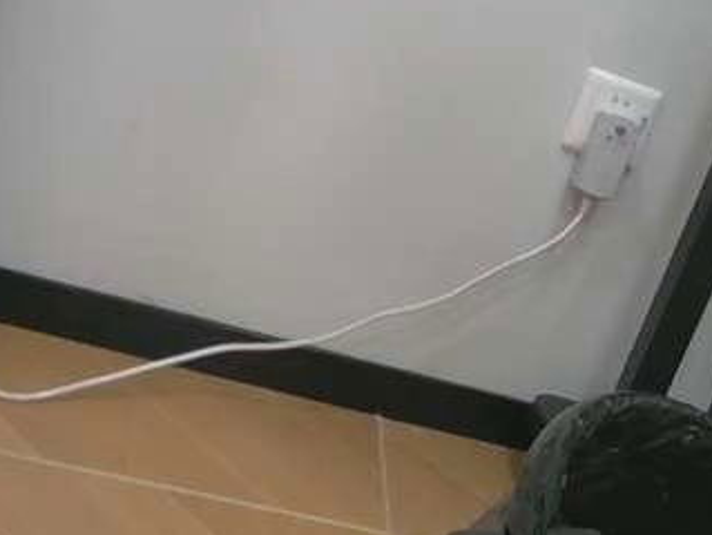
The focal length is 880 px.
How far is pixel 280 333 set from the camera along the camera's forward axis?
976 mm

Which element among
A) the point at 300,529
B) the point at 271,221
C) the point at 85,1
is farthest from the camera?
the point at 271,221

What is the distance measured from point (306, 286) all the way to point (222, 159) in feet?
0.513

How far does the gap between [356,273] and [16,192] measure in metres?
0.343

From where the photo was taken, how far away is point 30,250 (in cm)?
94.9

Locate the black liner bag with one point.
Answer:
(699, 491)

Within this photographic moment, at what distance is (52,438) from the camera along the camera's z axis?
789mm

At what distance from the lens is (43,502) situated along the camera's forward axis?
2.302 feet

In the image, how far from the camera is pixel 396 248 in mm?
947

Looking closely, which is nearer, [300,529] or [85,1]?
[300,529]

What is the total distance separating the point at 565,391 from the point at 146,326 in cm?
46.9

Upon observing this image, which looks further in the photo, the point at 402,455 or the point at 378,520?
the point at 402,455

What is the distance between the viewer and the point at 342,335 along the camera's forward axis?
97.6cm

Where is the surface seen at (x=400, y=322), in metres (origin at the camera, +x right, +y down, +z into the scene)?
(0.051, 0.062, 0.973)

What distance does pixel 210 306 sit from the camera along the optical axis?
3.176ft

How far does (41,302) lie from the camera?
37.67 inches

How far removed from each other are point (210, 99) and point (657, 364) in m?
0.514

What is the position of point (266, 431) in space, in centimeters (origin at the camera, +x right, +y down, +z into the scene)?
(-8.8, 16.8, 90.2)
